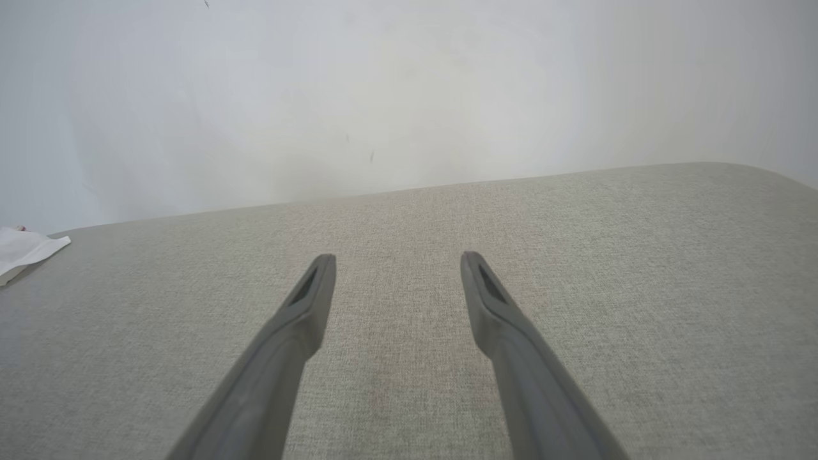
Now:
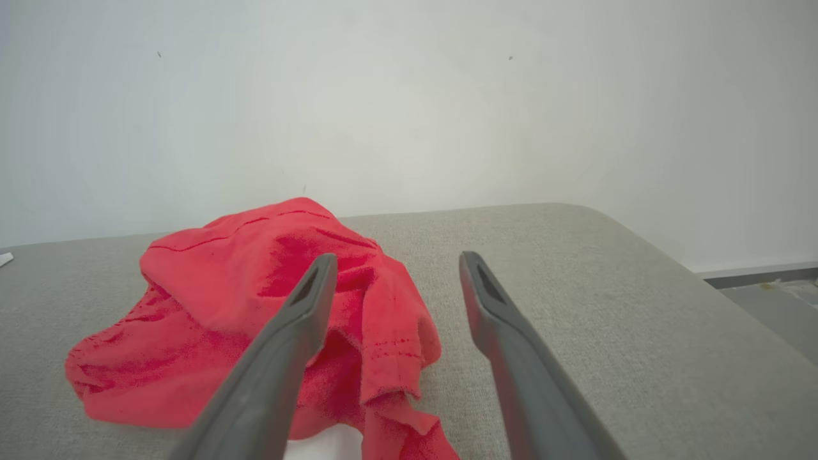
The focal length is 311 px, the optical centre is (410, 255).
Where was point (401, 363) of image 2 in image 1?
moved
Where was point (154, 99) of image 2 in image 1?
[205, 59]
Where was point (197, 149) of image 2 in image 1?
[254, 114]
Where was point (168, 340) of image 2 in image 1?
hidden
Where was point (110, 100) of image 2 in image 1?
[160, 63]
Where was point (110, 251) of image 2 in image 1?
[166, 233]
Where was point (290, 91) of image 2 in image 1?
[357, 34]
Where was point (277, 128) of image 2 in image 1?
[342, 82]
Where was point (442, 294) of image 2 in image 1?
[623, 298]
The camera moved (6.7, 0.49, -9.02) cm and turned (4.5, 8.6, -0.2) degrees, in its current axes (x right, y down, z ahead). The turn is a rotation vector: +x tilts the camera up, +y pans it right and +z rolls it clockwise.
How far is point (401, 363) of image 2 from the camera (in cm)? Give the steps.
Same point in image 1: it moved, so can't triangulate
Depth ≈ 12.1 cm
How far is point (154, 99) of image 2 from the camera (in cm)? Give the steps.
Same point in image 1: (205, 59)
Lens distortion: too large to triangulate
Depth ≈ 51.4 cm
